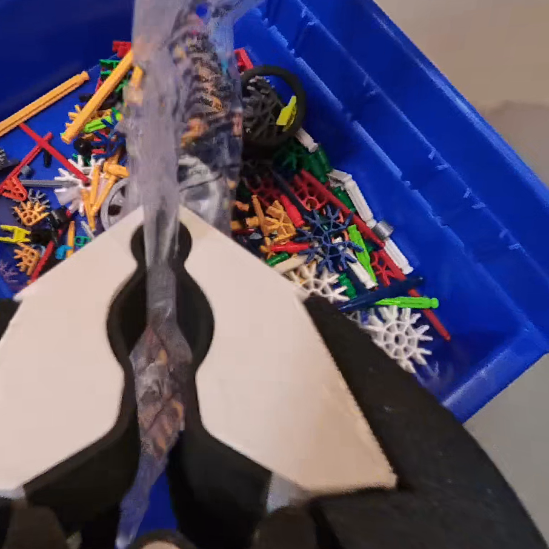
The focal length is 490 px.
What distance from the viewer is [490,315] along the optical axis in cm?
27.5

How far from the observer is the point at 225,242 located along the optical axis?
0.11 meters

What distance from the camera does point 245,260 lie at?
0.11m

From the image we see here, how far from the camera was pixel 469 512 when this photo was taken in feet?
0.22

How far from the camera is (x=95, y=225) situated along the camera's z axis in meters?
0.26

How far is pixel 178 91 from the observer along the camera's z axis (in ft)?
0.34

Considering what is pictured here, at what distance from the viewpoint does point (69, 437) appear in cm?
6.5
